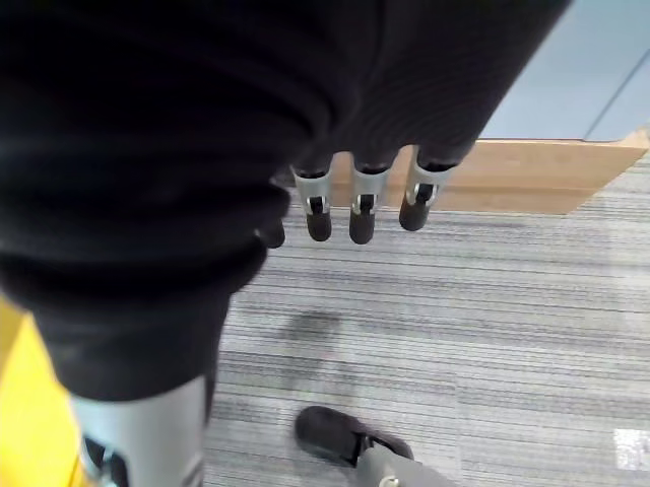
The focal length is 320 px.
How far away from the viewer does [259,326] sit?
56.9 cm

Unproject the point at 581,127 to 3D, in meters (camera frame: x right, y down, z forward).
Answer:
(0.331, -0.161, 0.387)

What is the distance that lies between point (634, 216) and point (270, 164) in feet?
2.471

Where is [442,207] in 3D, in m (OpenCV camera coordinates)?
(0.250, -0.097, 0.603)

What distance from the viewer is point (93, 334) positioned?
0.061m

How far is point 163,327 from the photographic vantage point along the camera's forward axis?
0.067m

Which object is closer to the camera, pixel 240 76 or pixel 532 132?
pixel 240 76

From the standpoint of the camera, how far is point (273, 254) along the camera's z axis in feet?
2.004

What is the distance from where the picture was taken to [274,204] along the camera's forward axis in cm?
7.0

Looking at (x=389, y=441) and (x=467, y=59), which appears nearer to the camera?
(x=467, y=59)

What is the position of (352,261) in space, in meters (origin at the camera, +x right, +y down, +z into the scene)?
(0.080, 0.004, 0.587)

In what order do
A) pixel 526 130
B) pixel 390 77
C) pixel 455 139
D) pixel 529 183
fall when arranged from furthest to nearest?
pixel 529 183 → pixel 526 130 → pixel 455 139 → pixel 390 77

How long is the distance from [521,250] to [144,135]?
63.7 centimetres

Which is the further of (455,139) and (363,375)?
(363,375)

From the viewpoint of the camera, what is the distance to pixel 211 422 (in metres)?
0.531

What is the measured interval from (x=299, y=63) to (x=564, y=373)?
2.044ft

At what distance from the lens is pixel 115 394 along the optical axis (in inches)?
3.24

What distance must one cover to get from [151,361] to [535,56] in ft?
1.385

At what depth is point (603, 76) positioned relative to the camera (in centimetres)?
32.1

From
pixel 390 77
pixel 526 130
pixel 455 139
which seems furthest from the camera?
pixel 526 130

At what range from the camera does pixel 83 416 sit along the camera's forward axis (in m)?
0.088

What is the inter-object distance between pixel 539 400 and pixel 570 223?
30.5cm

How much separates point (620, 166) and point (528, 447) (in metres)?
0.417
